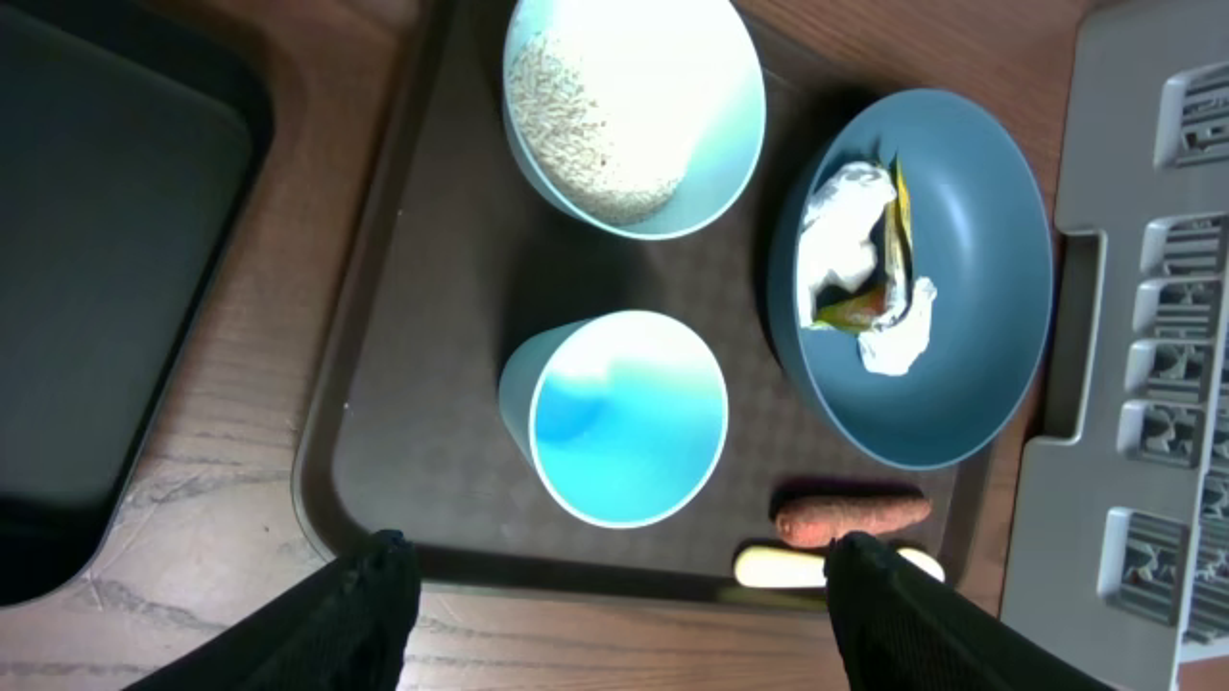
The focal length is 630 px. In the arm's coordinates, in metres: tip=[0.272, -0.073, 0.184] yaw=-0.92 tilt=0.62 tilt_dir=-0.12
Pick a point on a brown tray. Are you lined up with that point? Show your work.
Brown tray: at (481, 269)
Spot straight below the gripper: (416, 410)
Error right in the image ≈ 0.027 m
Error up in the image ≈ 0.061 m
Image right, in the arm's axes = (cos(yaw), sin(yaw)) = (cos(-0.92), sin(-0.92)) = (0.606, -0.796)
Image up, in the arm's axes = (-sin(yaw), cos(yaw)) = (0.796, 0.606)
Move = error right · image right + error up · image up = 0.027 · (0.606, -0.796) + 0.061 · (0.796, 0.606) = (0.065, 0.015) m
New position = tip + move = (0.272, -0.073) + (0.065, 0.015) = (0.337, -0.058) m
Length of the move = √(0.065² + 0.015²) = 0.067 m
Lined up (within 0.02 m)? 0.067 ≥ 0.02, so no
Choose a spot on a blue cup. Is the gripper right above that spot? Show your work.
Blue cup: at (611, 384)
Spot straight below the gripper: (416, 410)
Error right in the image ≈ 0.086 m
Error up in the image ≈ 0.010 m
Image right, in the arm's axes = (cos(yaw), sin(yaw)) = (cos(-0.92), sin(-0.92)) = (0.606, -0.796)
Image up, in the arm's axes = (-sin(yaw), cos(yaw)) = (0.796, 0.606)
Move = error right · image right + error up · image up = 0.086 · (0.606, -0.796) + 0.010 · (0.796, 0.606) = (0.060, -0.062) m
New position = tip + move = (0.272, -0.073) + (0.060, -0.062) = (0.332, -0.135) m
Length of the move = √(0.060² + (-0.062)²) = 0.086 m
Lined up (within 0.02 m)? 0.086 ≥ 0.02, so no
